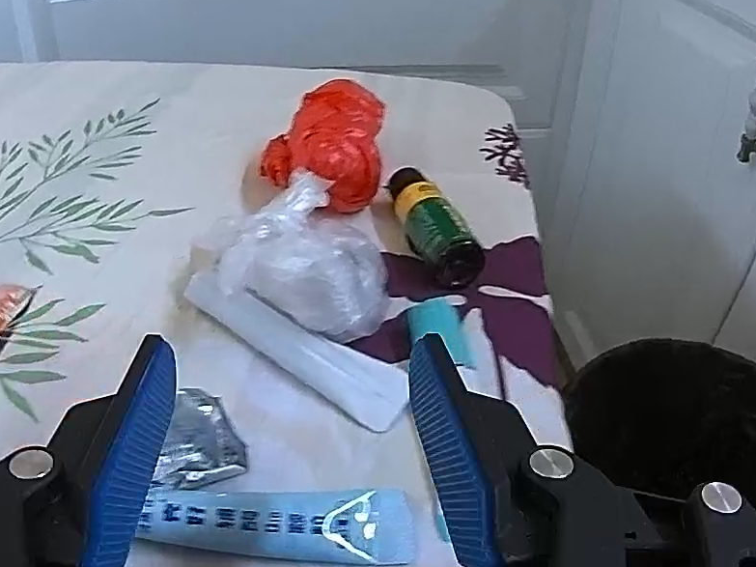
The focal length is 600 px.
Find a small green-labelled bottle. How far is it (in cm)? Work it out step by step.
Location: (438, 235)
Edges: (408, 243), (457, 211)
Size in pixels = sqrt((457 - 408)**2 + (243 - 211)**2) = 59 px
Real size ~ 2.4 cm
Depth = focal length * real size / size in pixels = 600 * 2.4 / 59 = 24.4 cm
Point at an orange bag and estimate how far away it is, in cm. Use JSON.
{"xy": [331, 139], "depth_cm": 26.3}
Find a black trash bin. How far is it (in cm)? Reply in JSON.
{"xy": [669, 417], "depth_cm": 42.9}
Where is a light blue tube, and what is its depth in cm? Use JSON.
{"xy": [326, 526], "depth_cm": 14.2}
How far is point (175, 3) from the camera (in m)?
0.675
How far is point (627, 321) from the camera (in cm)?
67.8
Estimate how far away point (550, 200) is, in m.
0.872
